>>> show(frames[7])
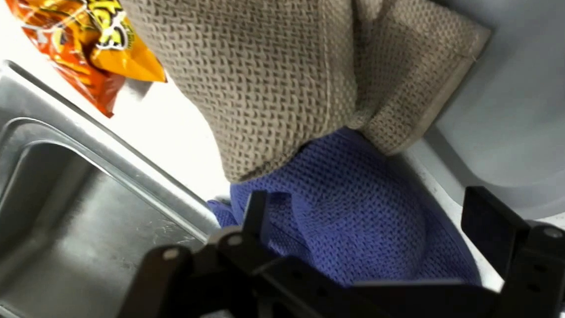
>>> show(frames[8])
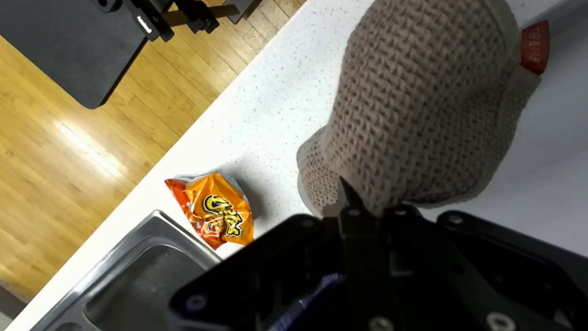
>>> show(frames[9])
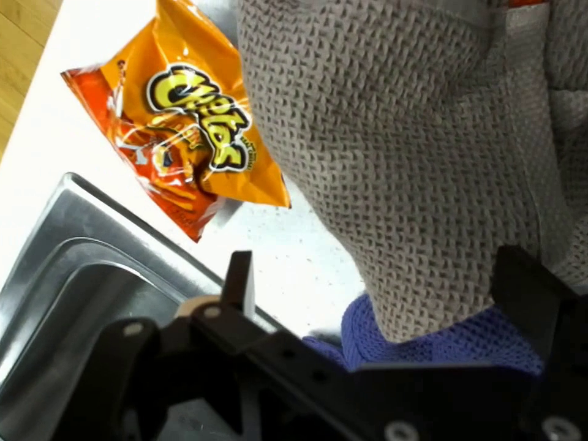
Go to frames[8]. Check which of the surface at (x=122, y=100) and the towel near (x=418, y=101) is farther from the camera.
the surface at (x=122, y=100)

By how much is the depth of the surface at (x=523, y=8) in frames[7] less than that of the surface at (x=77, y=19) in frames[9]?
4.8 centimetres

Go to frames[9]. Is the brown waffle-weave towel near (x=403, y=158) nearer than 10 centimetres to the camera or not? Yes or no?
no

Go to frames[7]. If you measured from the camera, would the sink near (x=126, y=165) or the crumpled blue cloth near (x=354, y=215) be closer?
the crumpled blue cloth

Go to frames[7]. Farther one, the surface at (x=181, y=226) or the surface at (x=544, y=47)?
the surface at (x=181, y=226)

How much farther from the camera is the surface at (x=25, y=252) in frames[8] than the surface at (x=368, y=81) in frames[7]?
192.2 centimetres

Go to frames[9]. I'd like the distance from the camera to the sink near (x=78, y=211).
31.3 centimetres

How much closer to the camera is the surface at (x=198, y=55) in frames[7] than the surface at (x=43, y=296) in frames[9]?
19.9 centimetres

